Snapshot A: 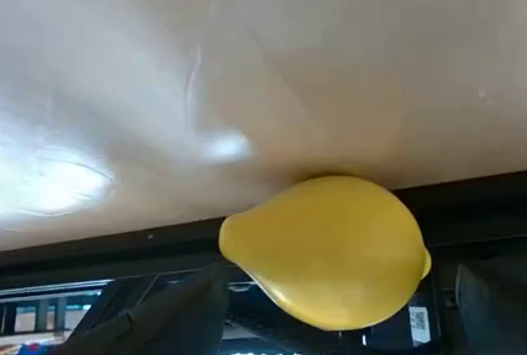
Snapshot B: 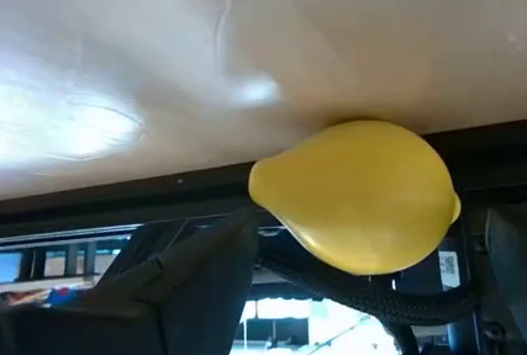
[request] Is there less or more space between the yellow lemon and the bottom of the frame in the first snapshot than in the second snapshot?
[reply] less
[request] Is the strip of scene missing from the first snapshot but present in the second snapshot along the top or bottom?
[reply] bottom
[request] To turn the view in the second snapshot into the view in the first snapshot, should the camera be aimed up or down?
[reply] up
